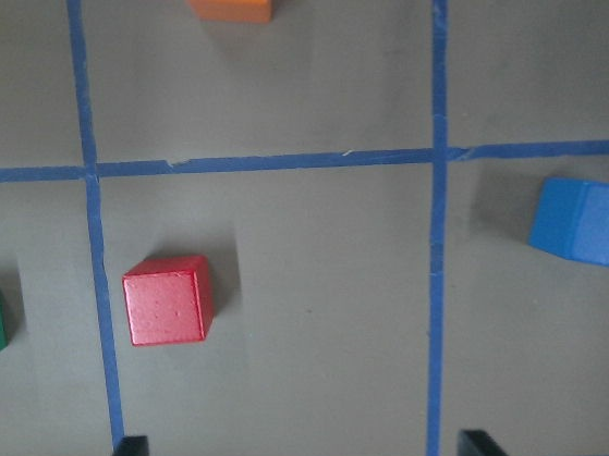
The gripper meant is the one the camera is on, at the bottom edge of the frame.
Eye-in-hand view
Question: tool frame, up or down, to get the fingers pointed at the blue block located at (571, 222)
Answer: up

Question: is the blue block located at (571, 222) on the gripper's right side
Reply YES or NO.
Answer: YES

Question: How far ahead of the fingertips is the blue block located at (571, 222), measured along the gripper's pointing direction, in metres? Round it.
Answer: 0.16

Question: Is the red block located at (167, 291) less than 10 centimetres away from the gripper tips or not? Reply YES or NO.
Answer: NO

